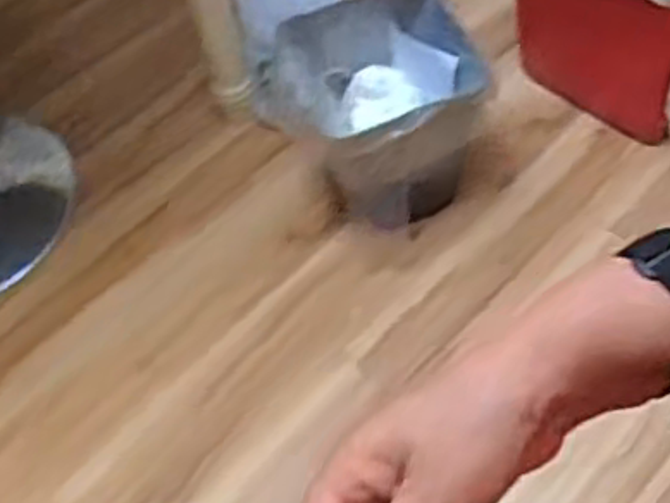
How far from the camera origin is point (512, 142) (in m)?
1.663

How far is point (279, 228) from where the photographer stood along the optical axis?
1664 millimetres

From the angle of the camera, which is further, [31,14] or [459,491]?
[31,14]

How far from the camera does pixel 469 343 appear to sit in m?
1.488

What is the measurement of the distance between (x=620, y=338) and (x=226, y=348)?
3.726 ft

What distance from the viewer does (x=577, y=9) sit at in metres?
1.453

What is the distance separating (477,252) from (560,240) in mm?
125

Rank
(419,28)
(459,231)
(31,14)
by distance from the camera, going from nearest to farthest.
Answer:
(419,28) → (459,231) → (31,14)

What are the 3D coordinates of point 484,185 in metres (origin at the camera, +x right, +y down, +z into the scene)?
(0.234, -0.103, 1.639)

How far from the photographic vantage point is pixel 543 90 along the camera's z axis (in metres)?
1.655

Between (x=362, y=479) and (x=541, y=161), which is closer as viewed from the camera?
(x=362, y=479)

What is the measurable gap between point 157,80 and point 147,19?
0.116 meters

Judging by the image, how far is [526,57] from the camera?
1637mm

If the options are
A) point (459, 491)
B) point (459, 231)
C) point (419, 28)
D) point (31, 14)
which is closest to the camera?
point (459, 491)

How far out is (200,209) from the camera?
171.1 centimetres

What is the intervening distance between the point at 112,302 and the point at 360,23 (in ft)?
1.869

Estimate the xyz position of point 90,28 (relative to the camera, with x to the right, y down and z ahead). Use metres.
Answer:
(-0.420, -0.386, 1.850)

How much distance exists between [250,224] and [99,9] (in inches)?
19.52

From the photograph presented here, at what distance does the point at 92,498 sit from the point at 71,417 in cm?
22.0

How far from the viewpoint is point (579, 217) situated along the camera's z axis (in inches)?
62.69

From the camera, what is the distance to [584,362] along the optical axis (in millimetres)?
407

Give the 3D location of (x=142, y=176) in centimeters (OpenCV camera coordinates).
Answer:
(-31.6, -12.6, 178.5)
